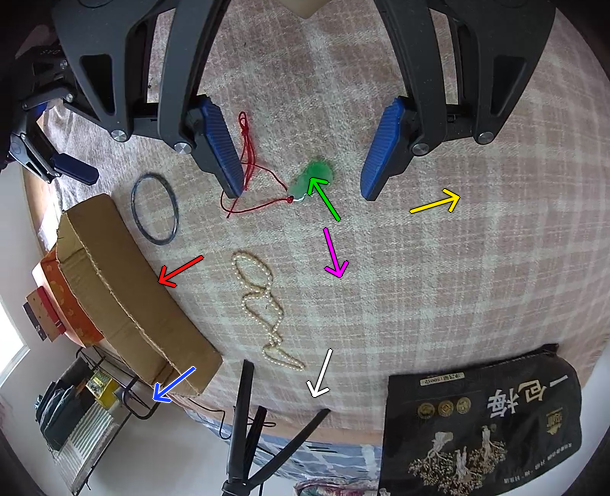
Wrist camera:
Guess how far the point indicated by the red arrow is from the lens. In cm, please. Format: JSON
{"estimate_cm": 22.8}

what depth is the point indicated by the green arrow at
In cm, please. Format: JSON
{"estimate_cm": 14.0}

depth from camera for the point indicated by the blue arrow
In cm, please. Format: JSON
{"estimate_cm": 157.2}

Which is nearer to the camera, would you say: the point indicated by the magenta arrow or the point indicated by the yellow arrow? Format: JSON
{"estimate": "point indicated by the yellow arrow"}

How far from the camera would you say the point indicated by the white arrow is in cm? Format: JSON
{"estimate_cm": 25.6}

